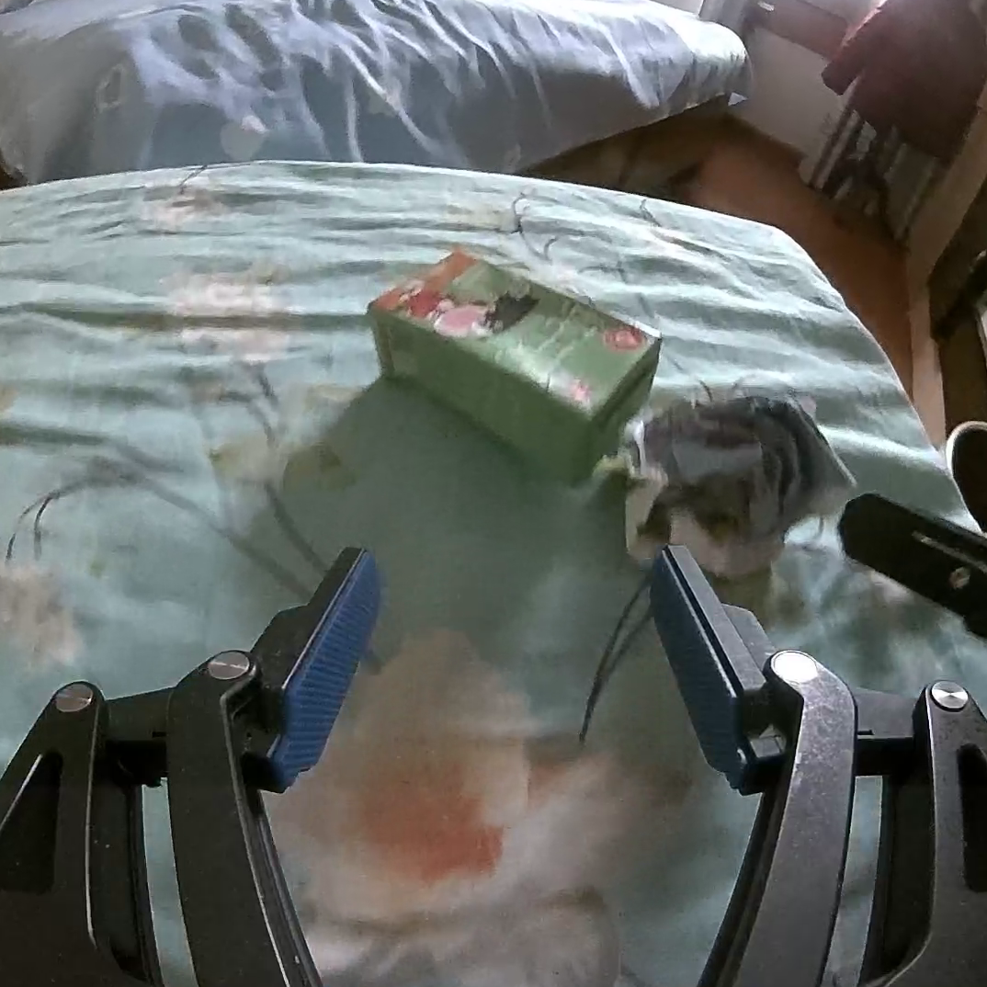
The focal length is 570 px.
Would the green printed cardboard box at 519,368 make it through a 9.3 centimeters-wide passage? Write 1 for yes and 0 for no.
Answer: 1
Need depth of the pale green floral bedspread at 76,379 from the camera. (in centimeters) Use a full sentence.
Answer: From where the picture was taken, the pale green floral bedspread at 76,379 is about 17.0 centimeters away.
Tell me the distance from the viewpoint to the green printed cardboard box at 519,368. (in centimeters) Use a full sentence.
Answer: From the viewpoint of this photo, the green printed cardboard box at 519,368 is 16.3 centimeters away.
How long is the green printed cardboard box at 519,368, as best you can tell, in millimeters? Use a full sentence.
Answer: The maximum extent of the green printed cardboard box at 519,368 is roughly 93 millimeters.
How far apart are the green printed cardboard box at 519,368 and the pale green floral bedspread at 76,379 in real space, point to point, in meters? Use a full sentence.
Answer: Between the green printed cardboard box at 519,368 and the pale green floral bedspread at 76,379, the distance is 0.168 meters.
